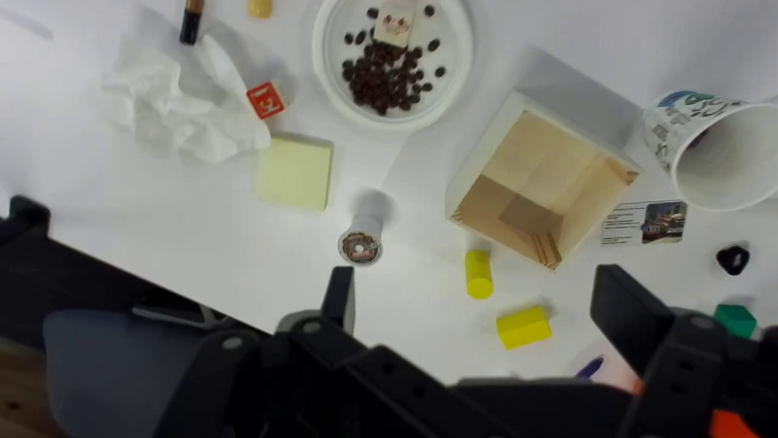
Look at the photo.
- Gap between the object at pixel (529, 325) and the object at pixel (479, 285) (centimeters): 8.3
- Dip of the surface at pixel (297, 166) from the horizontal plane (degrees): 1
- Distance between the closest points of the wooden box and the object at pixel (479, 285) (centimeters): 3.9
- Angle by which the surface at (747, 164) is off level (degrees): 77
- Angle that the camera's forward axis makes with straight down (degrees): 29
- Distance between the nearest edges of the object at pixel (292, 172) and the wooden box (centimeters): 13.2
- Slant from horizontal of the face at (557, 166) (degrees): 2
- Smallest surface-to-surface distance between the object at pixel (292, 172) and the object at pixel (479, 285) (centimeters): 17.3
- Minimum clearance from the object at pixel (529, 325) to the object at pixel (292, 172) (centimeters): 25.7
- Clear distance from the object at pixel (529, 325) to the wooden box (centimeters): 9.8
